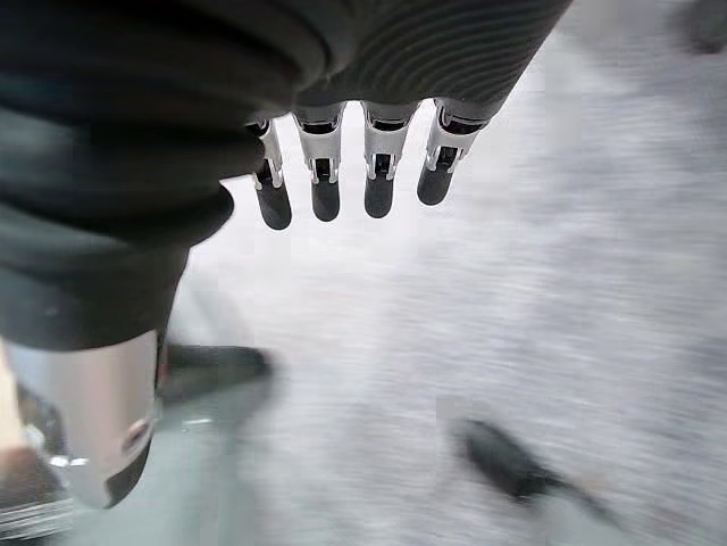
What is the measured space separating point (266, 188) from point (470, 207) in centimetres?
60.5

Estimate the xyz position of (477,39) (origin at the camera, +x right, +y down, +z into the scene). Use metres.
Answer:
(0.027, -0.052, 0.075)

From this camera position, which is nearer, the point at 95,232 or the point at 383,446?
the point at 95,232

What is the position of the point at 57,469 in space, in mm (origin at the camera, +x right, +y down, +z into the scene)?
(-68, 42, 85)

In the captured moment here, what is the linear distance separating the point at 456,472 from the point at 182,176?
598 millimetres

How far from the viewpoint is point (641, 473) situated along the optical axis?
1.524 feet

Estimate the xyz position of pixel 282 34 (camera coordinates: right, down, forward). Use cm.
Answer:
(-1.0, -4.0, 5.6)

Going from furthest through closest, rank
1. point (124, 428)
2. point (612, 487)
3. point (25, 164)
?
point (612, 487) → point (124, 428) → point (25, 164)

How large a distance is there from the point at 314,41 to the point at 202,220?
0.037m

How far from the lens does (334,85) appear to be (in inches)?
3.45

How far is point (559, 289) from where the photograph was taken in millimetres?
591

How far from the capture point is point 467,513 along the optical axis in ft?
1.709

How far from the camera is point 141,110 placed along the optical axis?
5.1 cm

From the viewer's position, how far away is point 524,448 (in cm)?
51.9

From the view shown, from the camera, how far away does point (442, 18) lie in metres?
0.068

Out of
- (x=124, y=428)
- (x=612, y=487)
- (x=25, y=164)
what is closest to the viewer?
(x=25, y=164)

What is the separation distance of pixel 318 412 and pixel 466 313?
0.315 metres

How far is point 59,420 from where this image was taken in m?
0.067

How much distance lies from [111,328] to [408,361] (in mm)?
599

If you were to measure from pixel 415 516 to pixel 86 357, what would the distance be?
600 millimetres

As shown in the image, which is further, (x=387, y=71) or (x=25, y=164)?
(x=387, y=71)

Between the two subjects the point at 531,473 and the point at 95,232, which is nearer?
the point at 95,232

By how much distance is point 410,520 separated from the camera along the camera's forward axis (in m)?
0.540
